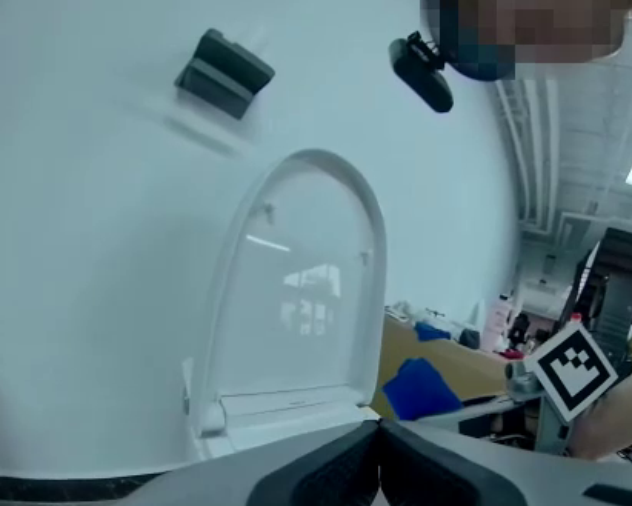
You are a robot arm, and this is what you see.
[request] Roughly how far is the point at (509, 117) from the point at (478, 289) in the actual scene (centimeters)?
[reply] 156.2 cm
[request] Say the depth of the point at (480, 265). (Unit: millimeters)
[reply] 1720 mm
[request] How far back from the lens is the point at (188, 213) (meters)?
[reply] 0.482 m
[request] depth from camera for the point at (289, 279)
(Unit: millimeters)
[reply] 433 mm
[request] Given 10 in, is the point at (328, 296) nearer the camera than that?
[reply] nope
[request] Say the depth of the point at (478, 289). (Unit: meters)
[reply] 1.806 m
